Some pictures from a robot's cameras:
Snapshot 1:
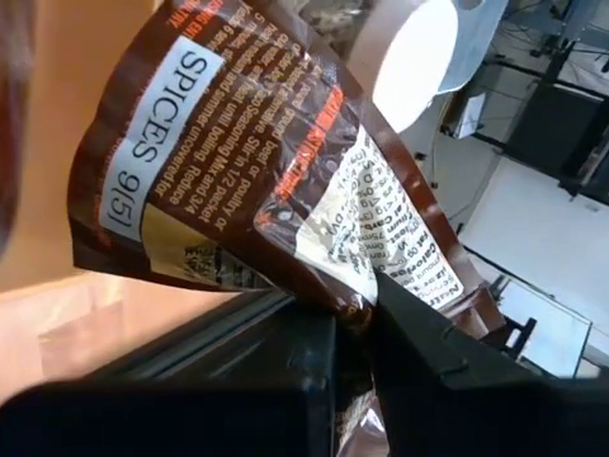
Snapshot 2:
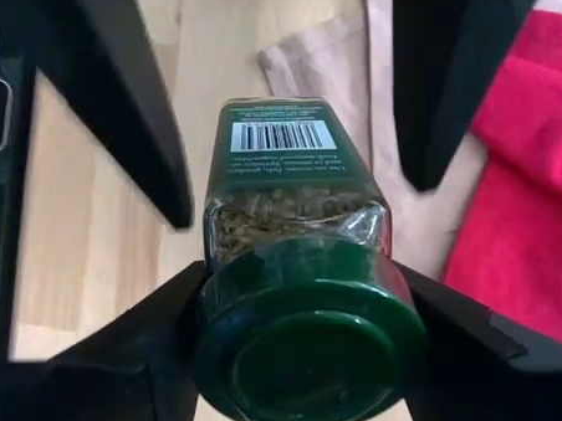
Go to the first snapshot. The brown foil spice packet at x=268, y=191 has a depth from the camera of eight centimetres.
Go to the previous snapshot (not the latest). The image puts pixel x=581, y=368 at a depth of three hundred sixty-one centimetres.
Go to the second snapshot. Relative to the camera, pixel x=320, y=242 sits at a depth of eight centimetres.
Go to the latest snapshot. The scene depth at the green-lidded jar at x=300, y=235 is eight centimetres.
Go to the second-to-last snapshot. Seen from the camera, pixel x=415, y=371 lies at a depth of seven centimetres.
